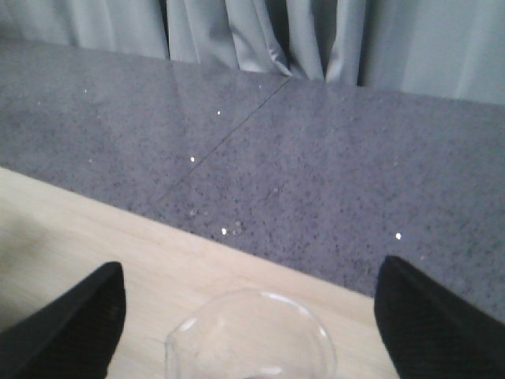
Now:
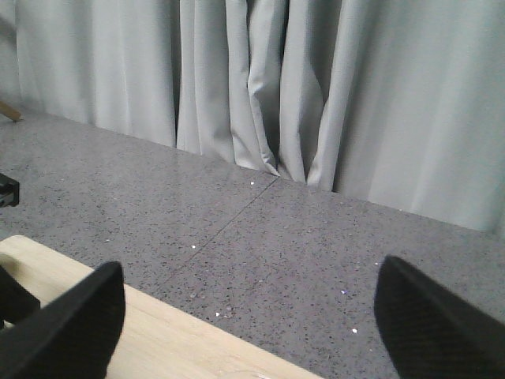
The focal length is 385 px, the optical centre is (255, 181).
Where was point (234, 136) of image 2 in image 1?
[234, 34]
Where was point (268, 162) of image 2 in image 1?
[277, 59]
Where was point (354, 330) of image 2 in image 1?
[398, 235]
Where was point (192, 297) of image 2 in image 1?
[193, 214]
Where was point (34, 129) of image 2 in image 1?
[10, 56]
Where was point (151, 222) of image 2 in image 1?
[142, 137]
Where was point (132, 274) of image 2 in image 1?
[119, 195]
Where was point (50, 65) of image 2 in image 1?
out of view
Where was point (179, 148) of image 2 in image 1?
[173, 59]
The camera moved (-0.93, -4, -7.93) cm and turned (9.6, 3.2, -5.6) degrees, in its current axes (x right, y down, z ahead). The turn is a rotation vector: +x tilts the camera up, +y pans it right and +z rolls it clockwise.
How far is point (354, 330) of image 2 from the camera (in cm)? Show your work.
Same point in image 1: (398, 235)
Lens distortion: small
Without the rotation = (398, 235) rotated by (-9.6, -3.2, 5.6) degrees = (370, 314)
Disparity in x = 370 - 354 = 16 px
Pixels from centre = 370 - 255 = 115 px
Depth = (focal length · move right - pixels from centre · move ahead) / disparity = (385 · (-0.93) - 115 · (-7.93)) / 16 = (-358.05 - (-911.95)) / 16 = 553.9 / 16 = 34.6 cm
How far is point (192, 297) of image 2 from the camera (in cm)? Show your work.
Same point in image 1: (193, 214)
Lens distortion: small
Without the rotation = (193, 214) rotated by (-9.6, -3.2, 5.6) degrees = (162, 274)
Disparity in x = 162 - 192 = -30 px
Pixels from centre = 162 - 255 = -93 px
Depth = (focal length · move right - pixels from centre · move ahead) / disparity = (385 · (-0.93) - (-93) · (-7.93)) / (-30) = (-358.05 - 737.49) / (-30) = -1095.54 / (-30) = 36.5 cm
